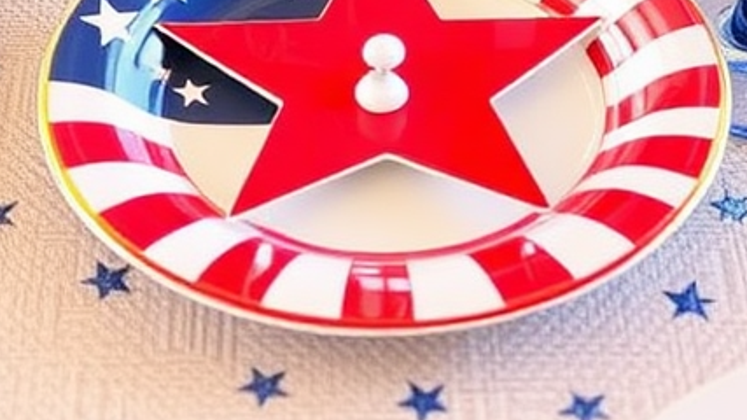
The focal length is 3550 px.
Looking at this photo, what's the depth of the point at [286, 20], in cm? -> Approximately 115 cm.
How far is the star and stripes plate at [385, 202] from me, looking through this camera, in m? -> That's 1.09 m.
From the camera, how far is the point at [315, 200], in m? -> 1.09 m from the camera.
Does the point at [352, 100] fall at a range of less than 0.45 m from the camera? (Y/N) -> N
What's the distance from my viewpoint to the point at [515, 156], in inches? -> Approximately 43 in.
